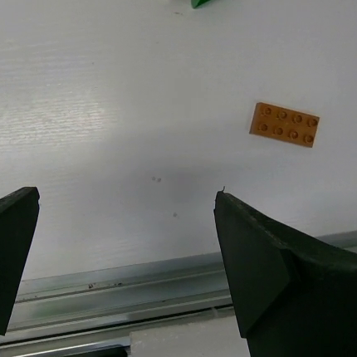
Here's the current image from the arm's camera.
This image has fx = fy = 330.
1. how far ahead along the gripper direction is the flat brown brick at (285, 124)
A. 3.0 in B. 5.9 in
B
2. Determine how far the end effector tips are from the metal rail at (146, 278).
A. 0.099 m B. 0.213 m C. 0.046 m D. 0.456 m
B
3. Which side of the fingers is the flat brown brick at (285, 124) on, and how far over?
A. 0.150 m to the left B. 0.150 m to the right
B
